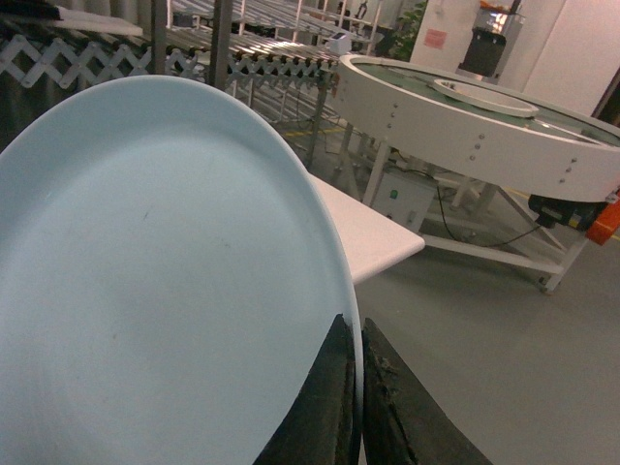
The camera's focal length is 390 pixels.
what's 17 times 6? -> 102
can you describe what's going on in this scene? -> a dark gripper is holding something pale blue, smooth and rounded right up close to the camera. behind it there's a plain grey floor, a white flat surface and a big white machine on metal legs. some metal racks or conveyors run along the back on the left.
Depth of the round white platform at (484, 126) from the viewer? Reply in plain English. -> Measured from the camera, the round white platform at (484, 126) is 154.9cm away.
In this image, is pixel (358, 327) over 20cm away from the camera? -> no
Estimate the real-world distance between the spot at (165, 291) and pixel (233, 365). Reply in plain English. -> The spot at (165, 291) and pixel (233, 365) are 3.9cm apart.
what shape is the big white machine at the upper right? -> round, like a disc
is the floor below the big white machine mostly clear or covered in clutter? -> mostly clear
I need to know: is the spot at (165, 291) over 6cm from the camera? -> yes
